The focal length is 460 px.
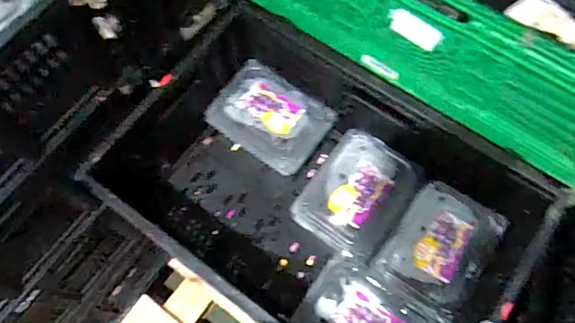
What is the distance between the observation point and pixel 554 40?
1.551ft

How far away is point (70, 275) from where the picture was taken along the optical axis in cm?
91.9

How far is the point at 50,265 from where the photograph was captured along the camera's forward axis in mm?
832

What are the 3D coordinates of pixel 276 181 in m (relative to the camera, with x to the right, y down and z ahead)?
(-0.023, 0.039, 0.918)

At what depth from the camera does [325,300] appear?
710 millimetres

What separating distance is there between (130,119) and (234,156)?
273 millimetres

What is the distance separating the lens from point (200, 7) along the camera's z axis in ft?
2.433

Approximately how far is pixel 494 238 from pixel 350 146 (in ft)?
0.944

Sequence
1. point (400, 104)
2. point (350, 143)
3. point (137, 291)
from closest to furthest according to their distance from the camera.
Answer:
point (400, 104) < point (350, 143) < point (137, 291)

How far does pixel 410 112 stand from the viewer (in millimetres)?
720

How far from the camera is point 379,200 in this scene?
774 millimetres

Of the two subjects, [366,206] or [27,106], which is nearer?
[27,106]

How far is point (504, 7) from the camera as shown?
1.568 feet

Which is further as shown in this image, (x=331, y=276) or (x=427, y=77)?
(x=331, y=276)

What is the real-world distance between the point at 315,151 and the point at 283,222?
0.150 m

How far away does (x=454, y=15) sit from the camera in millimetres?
542

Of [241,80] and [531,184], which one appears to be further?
[241,80]

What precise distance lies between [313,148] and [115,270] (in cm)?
57.8

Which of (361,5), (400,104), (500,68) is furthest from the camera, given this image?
(400,104)

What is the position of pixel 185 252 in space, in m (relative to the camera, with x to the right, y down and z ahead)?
(-0.139, 0.125, 0.624)

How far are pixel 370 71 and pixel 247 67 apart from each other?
266 millimetres

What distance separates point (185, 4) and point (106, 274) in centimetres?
66.6

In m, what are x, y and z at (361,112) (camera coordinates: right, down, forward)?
(0.144, -0.095, 0.892)
